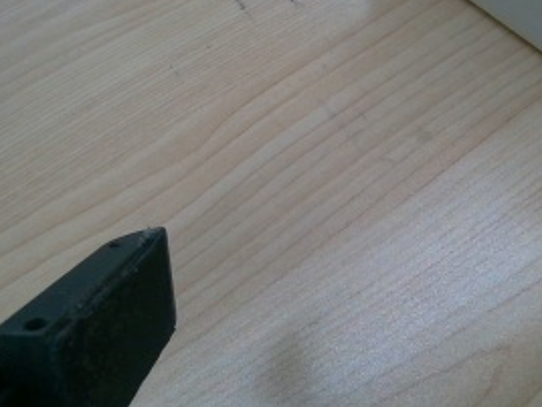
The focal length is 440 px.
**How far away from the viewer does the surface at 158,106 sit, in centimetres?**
About 19.8 centimetres.

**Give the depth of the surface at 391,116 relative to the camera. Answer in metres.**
Approximately 0.160 metres.

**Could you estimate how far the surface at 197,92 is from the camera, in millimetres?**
Somewhere near 195 millimetres.

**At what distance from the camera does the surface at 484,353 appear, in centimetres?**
11.4 centimetres, roughly.

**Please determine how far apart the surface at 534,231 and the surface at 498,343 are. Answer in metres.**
Best guess: 0.036 metres.

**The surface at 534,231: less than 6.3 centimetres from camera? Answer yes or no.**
No.

